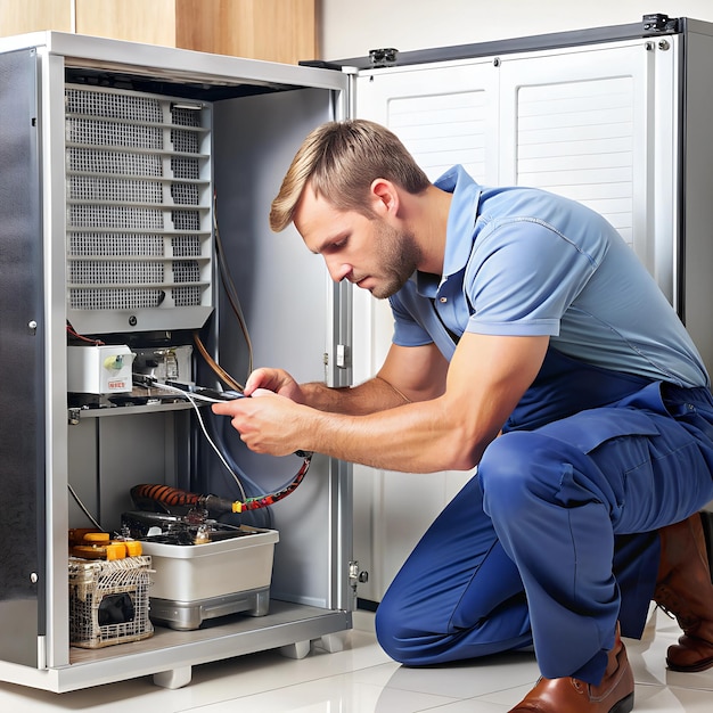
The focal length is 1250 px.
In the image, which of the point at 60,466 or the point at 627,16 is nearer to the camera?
the point at 60,466

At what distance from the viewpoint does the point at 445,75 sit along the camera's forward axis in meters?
2.62

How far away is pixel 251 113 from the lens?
2750 millimetres

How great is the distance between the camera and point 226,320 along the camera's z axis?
9.33 feet

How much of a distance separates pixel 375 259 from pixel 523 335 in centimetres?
34

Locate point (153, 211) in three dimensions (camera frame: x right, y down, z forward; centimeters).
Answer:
(-42, -30, 260)

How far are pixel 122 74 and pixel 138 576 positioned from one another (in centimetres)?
101

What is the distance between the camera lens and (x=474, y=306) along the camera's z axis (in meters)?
2.04

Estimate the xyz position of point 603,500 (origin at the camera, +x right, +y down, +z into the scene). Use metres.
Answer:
(0.39, 0.23, 2.00)

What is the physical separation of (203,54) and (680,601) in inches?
54.2

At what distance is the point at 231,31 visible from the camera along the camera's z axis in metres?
3.06

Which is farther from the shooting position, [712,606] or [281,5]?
[281,5]

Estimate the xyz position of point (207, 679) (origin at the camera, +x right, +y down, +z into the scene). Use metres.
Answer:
(-0.28, 0.62, 2.38)

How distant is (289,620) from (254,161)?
39.2 inches

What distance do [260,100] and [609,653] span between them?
4.58 ft

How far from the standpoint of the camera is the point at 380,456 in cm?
211

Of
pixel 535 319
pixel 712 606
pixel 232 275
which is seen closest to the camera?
pixel 535 319

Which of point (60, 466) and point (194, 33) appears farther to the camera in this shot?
point (194, 33)

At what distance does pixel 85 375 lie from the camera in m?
2.29

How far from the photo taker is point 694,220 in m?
2.42

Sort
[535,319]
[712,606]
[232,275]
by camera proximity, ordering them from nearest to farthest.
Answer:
1. [535,319]
2. [712,606]
3. [232,275]

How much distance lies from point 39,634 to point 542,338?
3.27 feet

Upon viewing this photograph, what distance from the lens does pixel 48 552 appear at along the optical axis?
7.02 feet
